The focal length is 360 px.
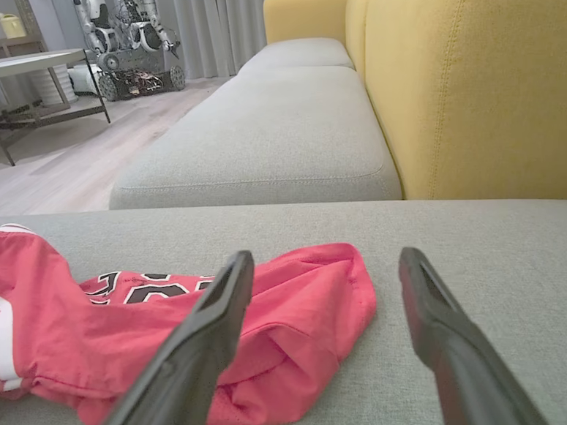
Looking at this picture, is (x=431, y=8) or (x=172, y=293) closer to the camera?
(x=172, y=293)

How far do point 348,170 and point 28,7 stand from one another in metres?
3.50

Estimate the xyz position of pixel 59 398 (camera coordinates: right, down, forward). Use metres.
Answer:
(-0.146, 0.121, 0.240)

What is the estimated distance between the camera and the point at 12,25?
109.01 inches

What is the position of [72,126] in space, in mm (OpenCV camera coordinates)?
(-1420, -582, 2608)

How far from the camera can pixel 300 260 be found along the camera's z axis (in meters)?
0.32

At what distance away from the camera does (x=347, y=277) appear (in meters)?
0.30

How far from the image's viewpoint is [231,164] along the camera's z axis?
700 millimetres

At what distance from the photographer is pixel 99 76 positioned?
3245 millimetres

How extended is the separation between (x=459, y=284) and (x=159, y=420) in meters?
0.30

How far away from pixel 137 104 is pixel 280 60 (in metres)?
1.61

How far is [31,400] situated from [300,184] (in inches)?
18.85

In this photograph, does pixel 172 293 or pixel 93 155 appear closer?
pixel 172 293

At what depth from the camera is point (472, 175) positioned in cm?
54.8

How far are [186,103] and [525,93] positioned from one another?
8.878 ft

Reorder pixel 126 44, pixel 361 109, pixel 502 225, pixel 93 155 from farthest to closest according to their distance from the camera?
pixel 126 44
pixel 93 155
pixel 361 109
pixel 502 225

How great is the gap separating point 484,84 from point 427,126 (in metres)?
0.10

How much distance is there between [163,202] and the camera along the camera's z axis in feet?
2.27

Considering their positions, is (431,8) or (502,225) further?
(431,8)

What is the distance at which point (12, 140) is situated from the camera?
81.85 inches

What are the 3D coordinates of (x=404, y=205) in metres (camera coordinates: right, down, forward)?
(0.157, -0.010, 0.454)

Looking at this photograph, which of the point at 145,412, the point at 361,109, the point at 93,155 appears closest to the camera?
the point at 145,412

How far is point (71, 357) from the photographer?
9.56 inches
